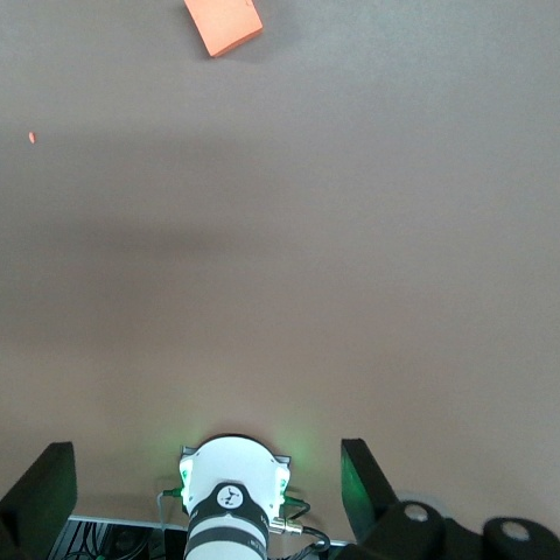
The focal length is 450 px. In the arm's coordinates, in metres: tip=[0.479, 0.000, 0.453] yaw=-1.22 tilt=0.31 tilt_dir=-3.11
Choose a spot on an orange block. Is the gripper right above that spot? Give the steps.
Orange block: at (226, 22)
Where the gripper would land: (261, 186)
Error right in the picture ≈ -0.035 m
Error up in the picture ≈ 0.180 m
Picture right, in the arm's axes = (cos(yaw), sin(yaw)) = (cos(-1.22), sin(-1.22)) = (0.344, -0.939)
Picture up, in the arm's axes = (-sin(yaw), cos(yaw)) = (0.939, 0.344)
Move = error right × picture right + error up × picture up = -0.035 × (0.344, -0.939) + 0.180 × (0.939, 0.344) = (0.157, 0.095) m
Goal = tip + move = (0.479, 0.000) + (0.157, 0.095) = (0.636, 0.095) m
Length of the move = √(0.157² + 0.095²) = 0.184 m
Lined up (within 0.02 m)? 0.184 ≥ 0.02, so no
